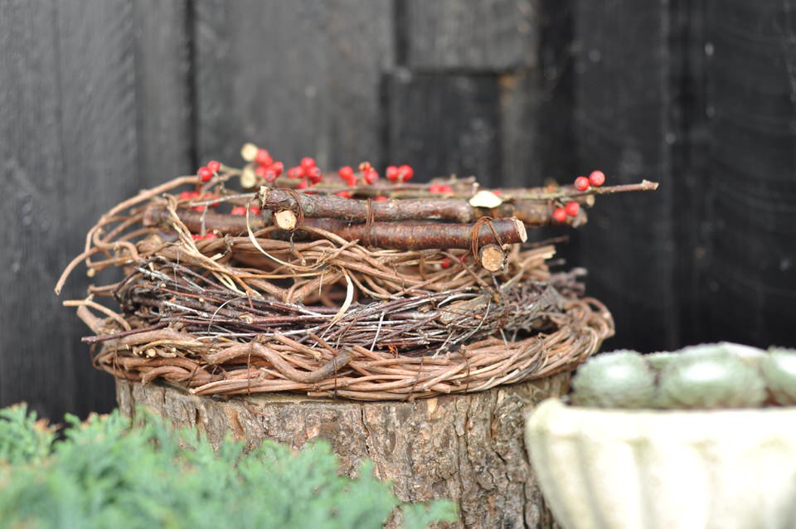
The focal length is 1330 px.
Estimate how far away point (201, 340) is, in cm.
69.6
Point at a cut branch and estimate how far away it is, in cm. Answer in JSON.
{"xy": [425, 234], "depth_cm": 71.0}
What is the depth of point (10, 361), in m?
0.870
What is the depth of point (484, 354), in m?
0.701
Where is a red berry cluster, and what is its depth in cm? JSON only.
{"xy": [580, 186], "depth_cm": 73.0}
